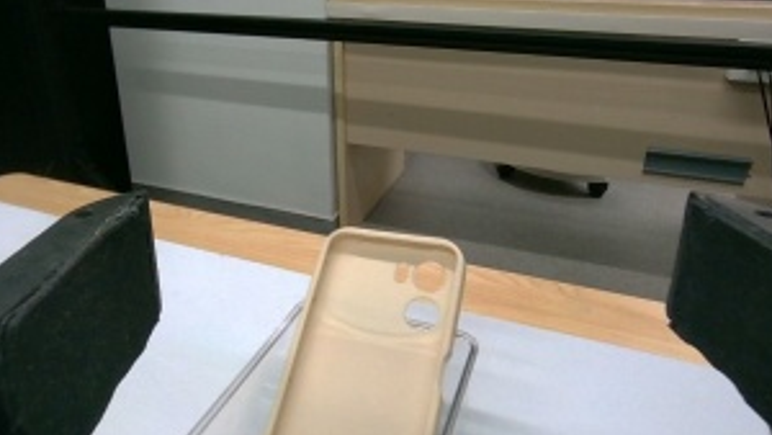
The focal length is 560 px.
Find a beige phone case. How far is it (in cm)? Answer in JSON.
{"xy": [353, 433], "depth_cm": 26.2}
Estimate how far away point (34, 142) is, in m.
1.562
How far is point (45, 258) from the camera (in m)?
0.070
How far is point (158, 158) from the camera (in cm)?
186.5
